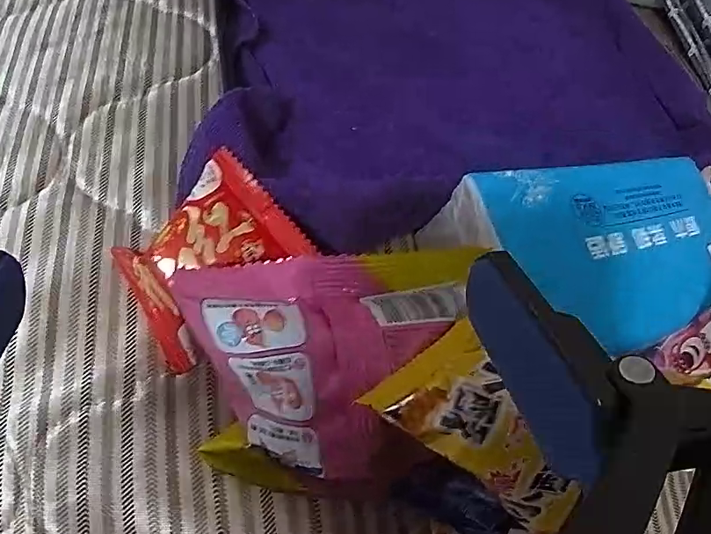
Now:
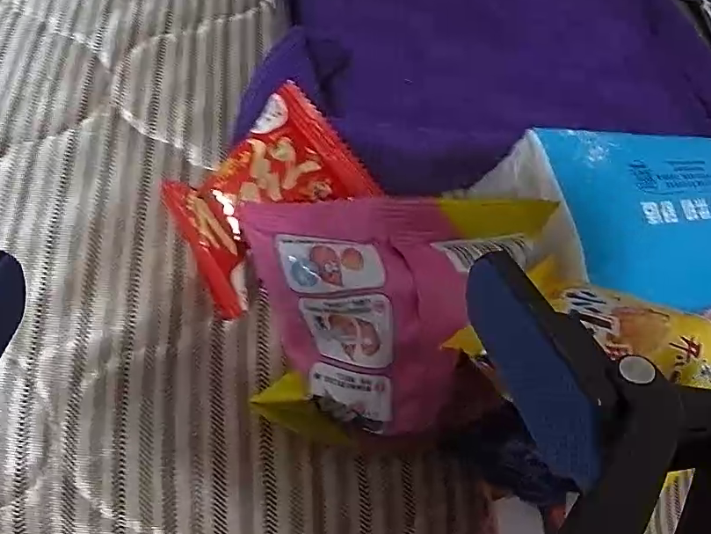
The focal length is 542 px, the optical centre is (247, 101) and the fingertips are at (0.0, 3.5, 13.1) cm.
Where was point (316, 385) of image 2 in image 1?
[253, 436]
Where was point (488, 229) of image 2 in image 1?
[417, 280]
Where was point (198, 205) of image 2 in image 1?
[141, 270]
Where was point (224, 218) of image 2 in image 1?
[165, 282]
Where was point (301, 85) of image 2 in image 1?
[234, 149]
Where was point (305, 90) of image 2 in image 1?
[239, 153]
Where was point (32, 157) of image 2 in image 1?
out of view
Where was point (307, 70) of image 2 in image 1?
[242, 132]
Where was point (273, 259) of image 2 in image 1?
[202, 322]
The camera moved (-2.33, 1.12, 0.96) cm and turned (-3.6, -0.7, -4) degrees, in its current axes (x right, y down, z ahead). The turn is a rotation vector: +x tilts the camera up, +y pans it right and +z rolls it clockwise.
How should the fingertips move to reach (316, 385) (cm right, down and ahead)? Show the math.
In image 1: (253, 436)
Lens distortion: too large to triangulate
Depth by eye ~ 14.1 cm
Right of the camera ~ 2.0 cm
Down from the camera ~ 8.2 cm
Offset = (right, down, depth) - fingertips = (2.0, 8.2, 14.1) - (0.0, 3.5, 13.1) = (2.0, 4.7, 1.0) cm
Would the fingertips close on that exact spot? no
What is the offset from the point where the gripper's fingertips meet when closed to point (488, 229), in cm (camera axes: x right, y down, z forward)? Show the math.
In image 1: (417, 280)
Lens distortion: too large to triangulate
Depth by eye ~ 15.7 cm
Right of the camera ~ 7.7 cm
Down from the camera ~ 4.1 cm
Offset = (right, down, depth) - fingertips = (7.7, 4.1, 15.7) - (0.0, 3.5, 13.1) = (7.7, 0.6, 2.6) cm
Would the fingertips close on that exact spot? no
